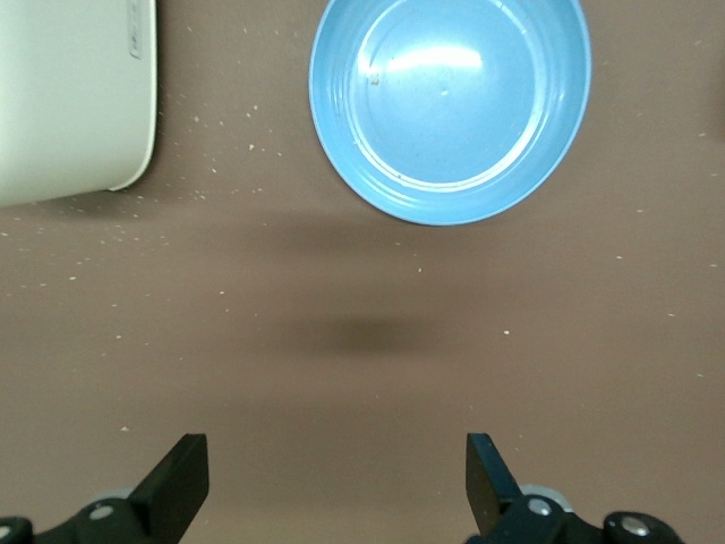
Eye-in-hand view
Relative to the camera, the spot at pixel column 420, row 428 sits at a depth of 429 millimeters.
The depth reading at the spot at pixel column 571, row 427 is 428 millimeters.
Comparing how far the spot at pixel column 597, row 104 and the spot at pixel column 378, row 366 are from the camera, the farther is the spot at pixel column 378, row 366.
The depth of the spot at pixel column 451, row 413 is 423 millimeters.
